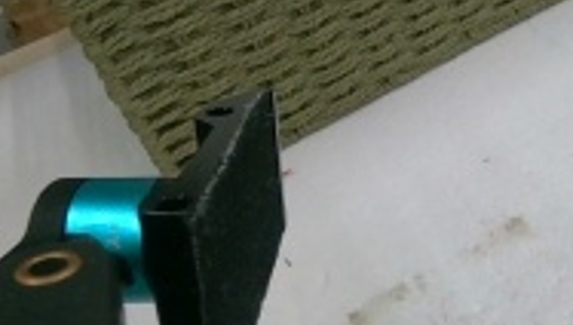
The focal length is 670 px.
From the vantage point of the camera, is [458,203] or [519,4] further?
[519,4]

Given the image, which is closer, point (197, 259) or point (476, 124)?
point (197, 259)

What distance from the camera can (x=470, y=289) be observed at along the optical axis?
227mm

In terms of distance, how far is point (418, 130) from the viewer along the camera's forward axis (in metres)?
0.302

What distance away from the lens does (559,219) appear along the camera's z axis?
237 millimetres

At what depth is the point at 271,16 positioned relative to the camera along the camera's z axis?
0.291 meters

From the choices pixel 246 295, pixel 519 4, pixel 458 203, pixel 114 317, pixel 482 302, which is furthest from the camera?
pixel 519 4

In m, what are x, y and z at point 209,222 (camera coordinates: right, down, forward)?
(-0.009, 0.007, 0.084)

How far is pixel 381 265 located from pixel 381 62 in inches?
4.41

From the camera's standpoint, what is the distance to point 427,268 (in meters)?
0.240

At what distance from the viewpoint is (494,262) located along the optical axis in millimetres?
233

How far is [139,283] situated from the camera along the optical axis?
0.088 meters

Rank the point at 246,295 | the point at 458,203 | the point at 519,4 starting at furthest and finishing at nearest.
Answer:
the point at 519,4
the point at 458,203
the point at 246,295

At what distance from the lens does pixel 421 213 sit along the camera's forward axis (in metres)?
0.263

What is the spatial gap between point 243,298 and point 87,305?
0.029 meters

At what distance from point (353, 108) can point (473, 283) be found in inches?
4.87

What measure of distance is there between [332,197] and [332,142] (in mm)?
38

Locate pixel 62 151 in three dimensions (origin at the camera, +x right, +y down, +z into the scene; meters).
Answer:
(-0.117, -0.006, 0.384)

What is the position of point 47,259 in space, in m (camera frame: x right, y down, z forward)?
(-0.026, 0.011, 0.079)

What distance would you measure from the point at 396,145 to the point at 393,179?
2.2 centimetres

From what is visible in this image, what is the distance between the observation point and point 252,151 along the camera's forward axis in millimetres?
104

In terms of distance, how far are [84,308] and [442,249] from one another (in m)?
0.192

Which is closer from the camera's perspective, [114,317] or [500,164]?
[114,317]
